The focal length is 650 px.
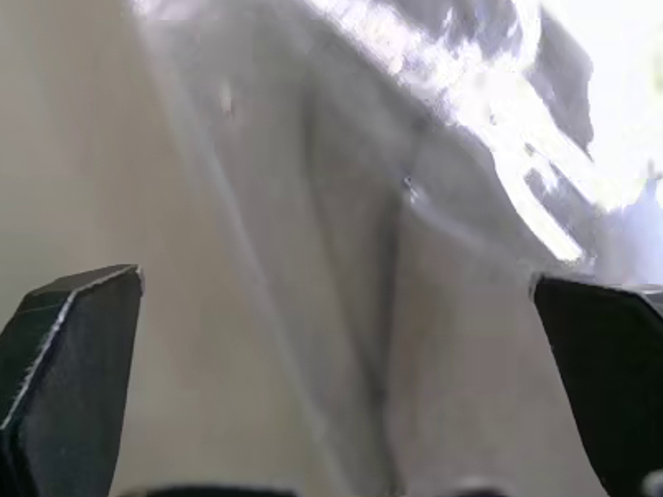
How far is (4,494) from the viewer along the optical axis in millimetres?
61

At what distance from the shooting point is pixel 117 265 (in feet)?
0.329

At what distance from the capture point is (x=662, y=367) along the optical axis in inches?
2.94

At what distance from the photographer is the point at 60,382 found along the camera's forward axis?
0.068 m

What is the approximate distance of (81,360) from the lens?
0.075 metres

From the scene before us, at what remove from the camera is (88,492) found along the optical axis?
0.074m

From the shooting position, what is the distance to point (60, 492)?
67mm

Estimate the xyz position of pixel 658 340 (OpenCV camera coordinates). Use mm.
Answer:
(37, 10, 75)

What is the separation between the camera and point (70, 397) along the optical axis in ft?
0.232

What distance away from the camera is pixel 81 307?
77 millimetres

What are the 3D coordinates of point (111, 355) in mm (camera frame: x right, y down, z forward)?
(-30, 15, 87)

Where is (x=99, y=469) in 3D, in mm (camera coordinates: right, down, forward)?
(-29, 27, 78)
